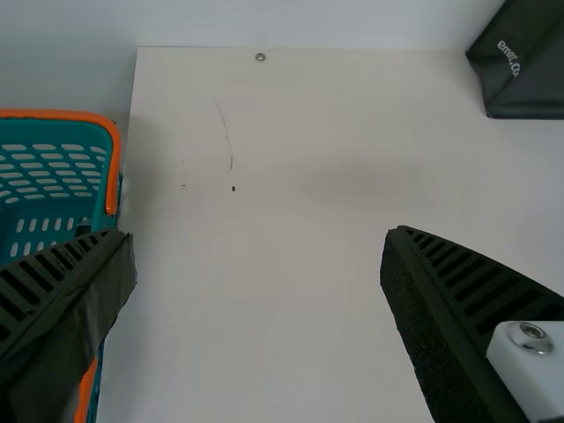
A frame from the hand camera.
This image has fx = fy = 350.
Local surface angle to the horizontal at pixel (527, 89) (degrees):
82
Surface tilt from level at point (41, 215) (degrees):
8
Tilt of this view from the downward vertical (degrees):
22
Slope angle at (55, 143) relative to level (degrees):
84
